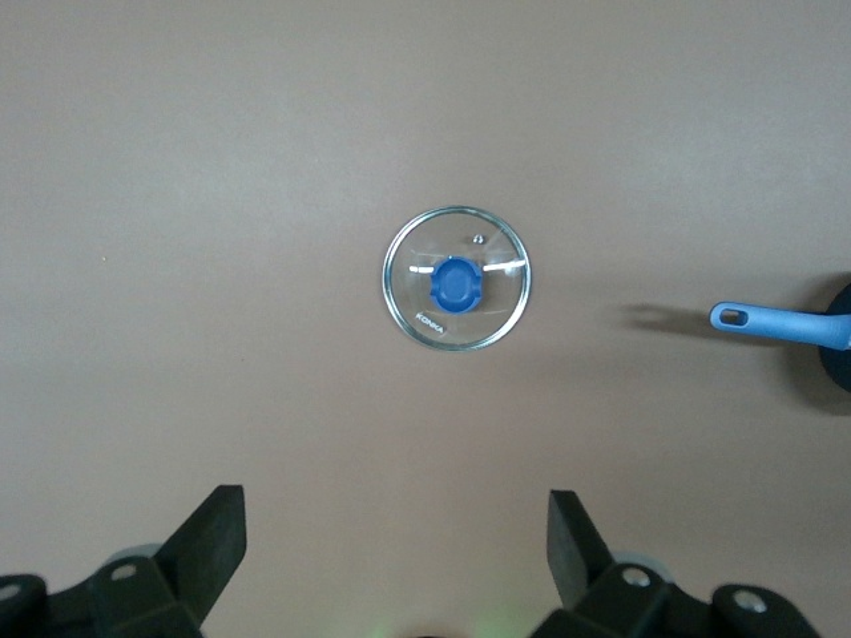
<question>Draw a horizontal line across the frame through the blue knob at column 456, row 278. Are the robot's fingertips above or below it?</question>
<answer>Below</answer>
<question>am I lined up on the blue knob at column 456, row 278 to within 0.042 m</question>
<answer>No</answer>
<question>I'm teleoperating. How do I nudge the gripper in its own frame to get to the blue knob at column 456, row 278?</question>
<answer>Right 0.039 m; up 0.077 m; forward 0.399 m</answer>
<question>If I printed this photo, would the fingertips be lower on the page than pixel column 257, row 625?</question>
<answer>No</answer>
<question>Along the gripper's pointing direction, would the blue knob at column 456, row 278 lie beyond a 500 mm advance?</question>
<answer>No</answer>
